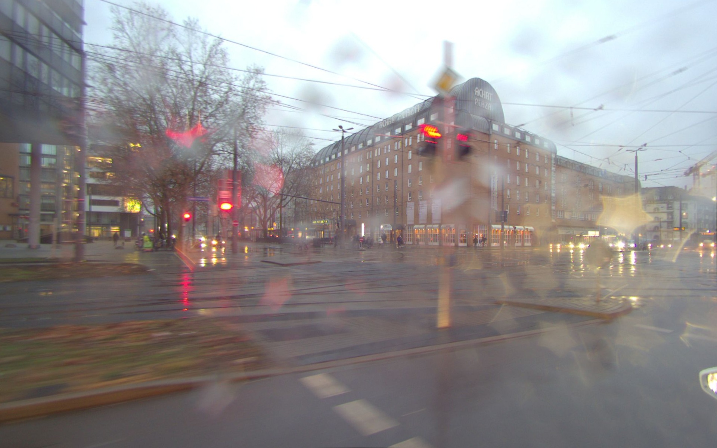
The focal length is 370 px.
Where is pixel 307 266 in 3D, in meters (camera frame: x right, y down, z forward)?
(-2.55, 1.81, 17.33)

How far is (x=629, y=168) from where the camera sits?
75.2ft

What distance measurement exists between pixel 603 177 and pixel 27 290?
94.1 feet

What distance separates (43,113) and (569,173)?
42196mm

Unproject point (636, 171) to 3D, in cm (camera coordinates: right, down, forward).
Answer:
(1926, -367, 2569)

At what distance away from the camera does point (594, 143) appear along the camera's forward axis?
23.8 metres

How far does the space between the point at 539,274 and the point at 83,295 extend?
14940 mm

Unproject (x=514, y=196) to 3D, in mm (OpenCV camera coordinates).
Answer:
(29365, -5507, 70746)

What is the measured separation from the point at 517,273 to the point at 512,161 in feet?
201

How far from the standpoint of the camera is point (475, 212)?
63165 millimetres

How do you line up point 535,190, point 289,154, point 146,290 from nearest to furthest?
1. point 146,290
2. point 289,154
3. point 535,190

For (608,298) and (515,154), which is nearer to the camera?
(608,298)

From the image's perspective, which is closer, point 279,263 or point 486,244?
point 279,263

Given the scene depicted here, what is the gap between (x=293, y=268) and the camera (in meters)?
16.3

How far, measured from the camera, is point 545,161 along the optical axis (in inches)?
3111

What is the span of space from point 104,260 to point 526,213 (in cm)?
7260

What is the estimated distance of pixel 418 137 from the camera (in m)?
6.33

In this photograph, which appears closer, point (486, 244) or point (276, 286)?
point (276, 286)

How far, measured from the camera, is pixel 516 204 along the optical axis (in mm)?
71970

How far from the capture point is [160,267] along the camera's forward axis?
16.0 m

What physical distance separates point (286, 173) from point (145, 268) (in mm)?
54683

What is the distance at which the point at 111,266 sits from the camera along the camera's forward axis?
15873 millimetres

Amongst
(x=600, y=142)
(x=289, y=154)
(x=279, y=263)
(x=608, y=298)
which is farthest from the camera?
(x=289, y=154)
